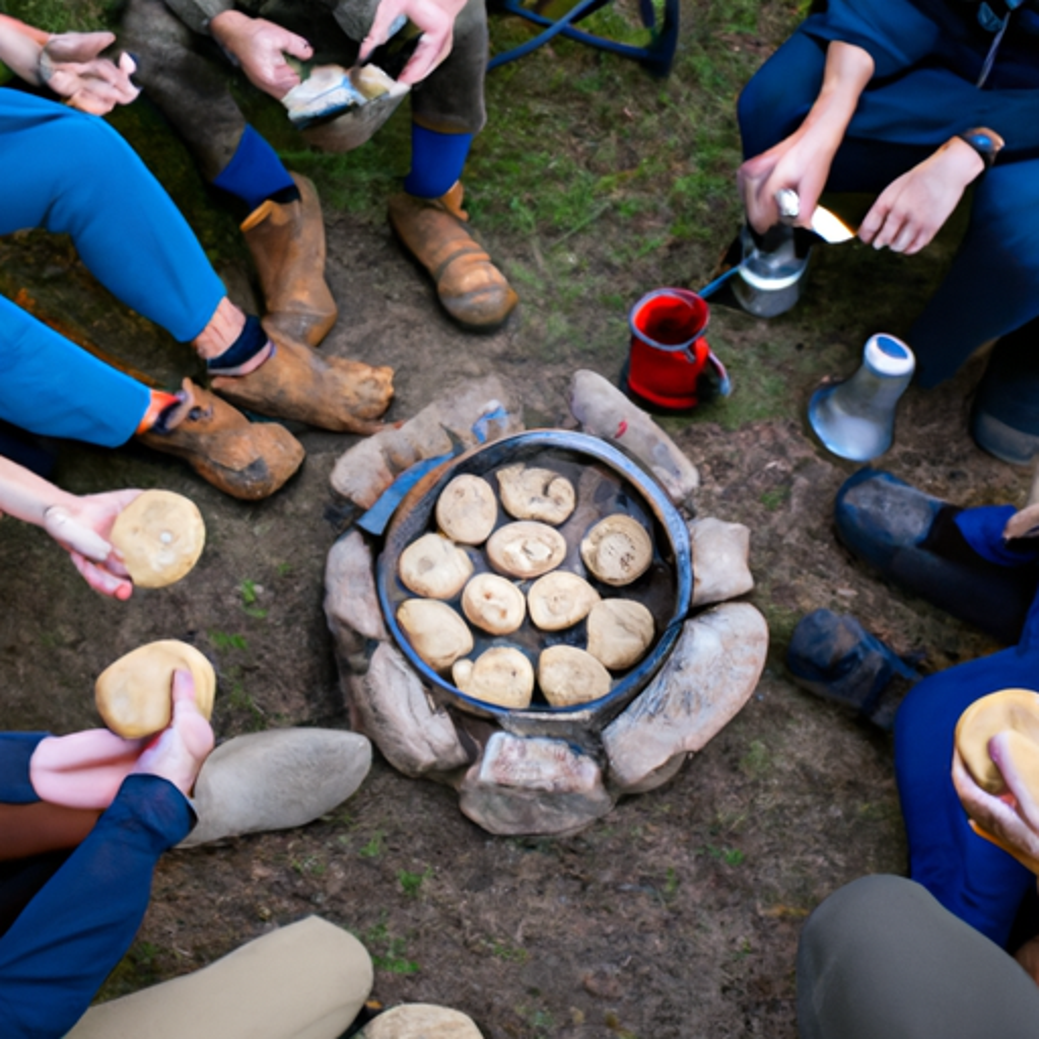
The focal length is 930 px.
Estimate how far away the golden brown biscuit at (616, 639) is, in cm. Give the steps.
Opposite edges: (619, 598), (619, 670)
Real size ≈ 16.7 cm
Size in the image = 670 − 598 = 72 px
Depth = focal length × real size / size in the image = 930 × 16.7 / 72 = 215.7 cm
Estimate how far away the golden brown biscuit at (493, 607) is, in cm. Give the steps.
Opposite edges: (461, 602), (525, 602)
Real size ≈ 15.0 cm
Size in the image = 525 − 461 = 64 px
Depth = focal length × real size / size in the image = 930 × 15.0 / 64 = 218.0 cm
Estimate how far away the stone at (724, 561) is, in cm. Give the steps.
Opposite edges: (714, 517), (714, 602)
Real size ≈ 20.6 cm
Size in the image = 602 − 517 = 85 px
Depth = focal length × real size / size in the image = 930 × 20.6 / 85 = 225.4 cm
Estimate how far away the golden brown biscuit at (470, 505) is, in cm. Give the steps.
Opposite edges: (467, 473), (467, 544)
Real size ≈ 17.0 cm
Size in the image = 544 − 473 = 71 px
Depth = focal length × real size / size in the image = 930 × 17.0 / 71 = 222.7 cm
